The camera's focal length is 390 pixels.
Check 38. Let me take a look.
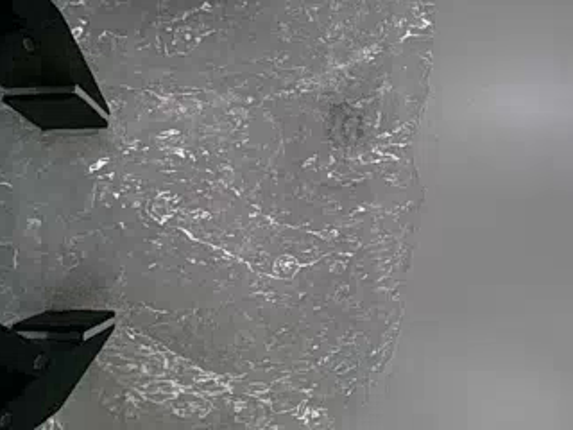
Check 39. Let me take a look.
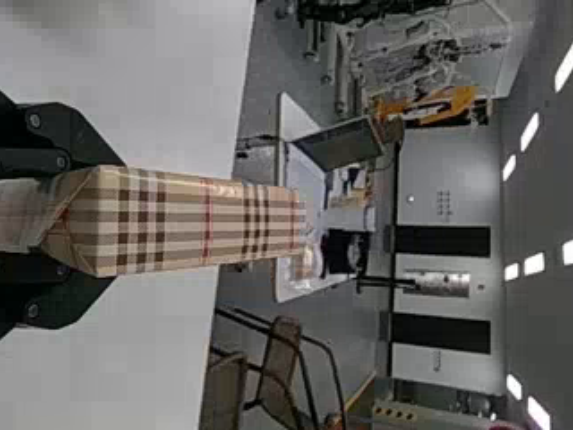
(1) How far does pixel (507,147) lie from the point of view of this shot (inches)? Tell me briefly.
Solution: It's roughly 334.7 inches from the lens.
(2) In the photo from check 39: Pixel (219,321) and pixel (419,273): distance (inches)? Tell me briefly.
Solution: The distance is about 321.0 inches.
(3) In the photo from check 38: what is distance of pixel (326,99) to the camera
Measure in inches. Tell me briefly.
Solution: Depth: 6.9 inches.
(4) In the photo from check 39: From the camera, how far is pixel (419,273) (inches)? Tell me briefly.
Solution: Around 373.9 inches.
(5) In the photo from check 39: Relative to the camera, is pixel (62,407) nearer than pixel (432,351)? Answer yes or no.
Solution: Yes
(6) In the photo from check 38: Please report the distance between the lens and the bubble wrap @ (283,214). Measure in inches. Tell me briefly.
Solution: About 6.9 inches from the camera.
